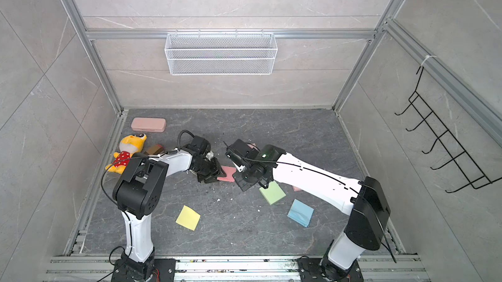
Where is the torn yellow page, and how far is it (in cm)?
(188, 217), 86.7 cm
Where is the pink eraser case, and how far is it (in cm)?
(156, 125), 112.6 cm
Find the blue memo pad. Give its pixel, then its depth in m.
(302, 213), 0.866 m
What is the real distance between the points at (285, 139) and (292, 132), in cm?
5.3
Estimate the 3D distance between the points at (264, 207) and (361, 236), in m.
0.456
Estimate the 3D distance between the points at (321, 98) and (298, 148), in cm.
35.8
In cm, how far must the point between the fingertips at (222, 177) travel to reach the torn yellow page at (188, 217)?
21.0
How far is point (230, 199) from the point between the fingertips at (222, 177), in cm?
9.7
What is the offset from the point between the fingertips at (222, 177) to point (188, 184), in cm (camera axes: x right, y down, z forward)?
-14.1, 3.1, -0.3
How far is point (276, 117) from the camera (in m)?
1.198
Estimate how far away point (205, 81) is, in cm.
114.9
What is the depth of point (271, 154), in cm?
57.9
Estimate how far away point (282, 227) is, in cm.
84.8
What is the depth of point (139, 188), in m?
0.526
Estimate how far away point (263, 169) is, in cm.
57.0
